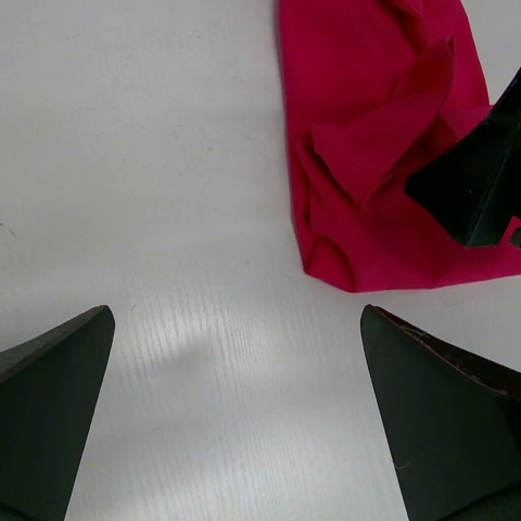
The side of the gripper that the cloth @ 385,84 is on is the right.
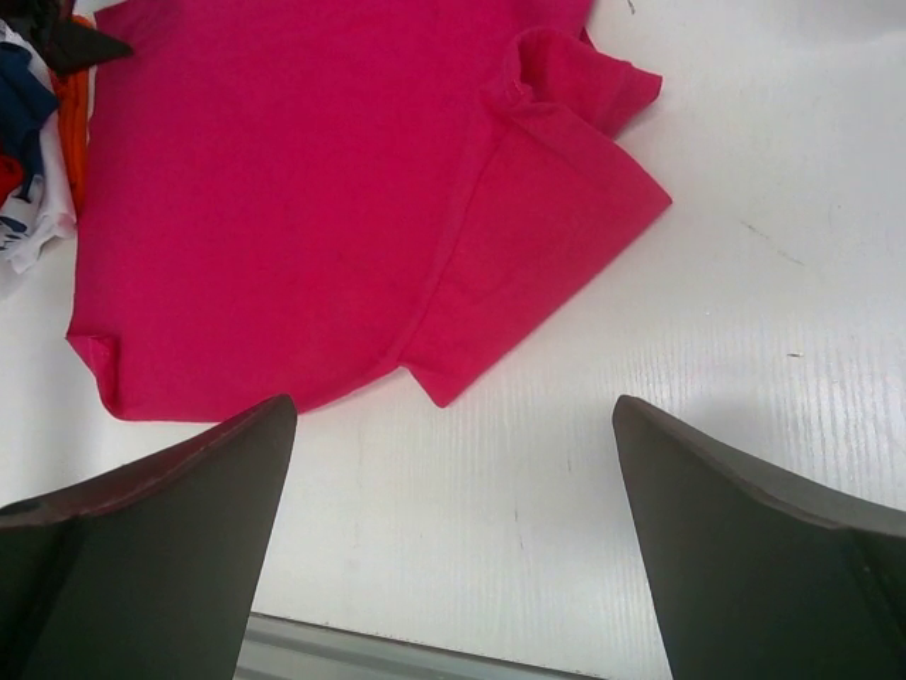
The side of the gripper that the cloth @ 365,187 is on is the left.
